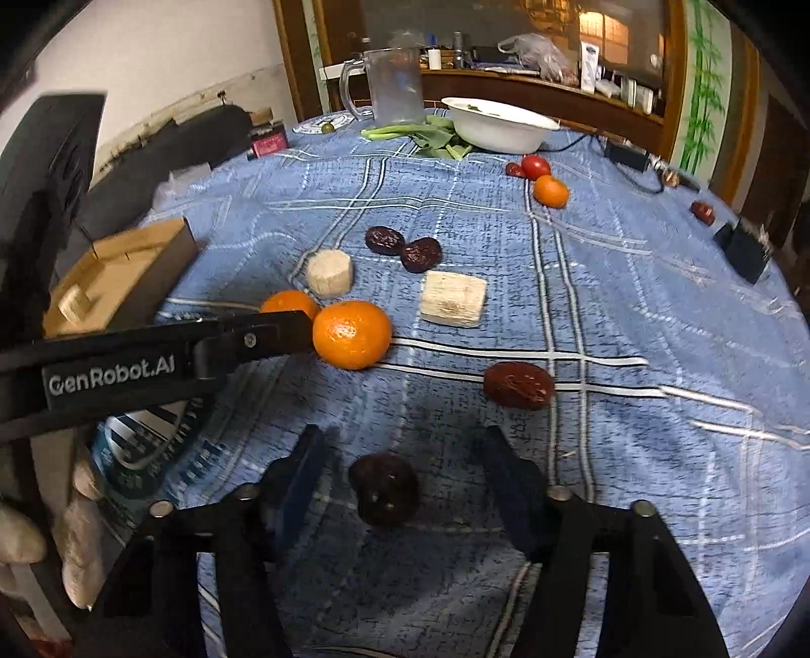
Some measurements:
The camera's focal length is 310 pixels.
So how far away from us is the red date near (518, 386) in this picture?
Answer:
4.8 inches
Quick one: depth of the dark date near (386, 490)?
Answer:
3.9 inches
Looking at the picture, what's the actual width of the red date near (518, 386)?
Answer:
0.8 inches
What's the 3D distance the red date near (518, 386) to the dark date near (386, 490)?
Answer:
2.6 inches
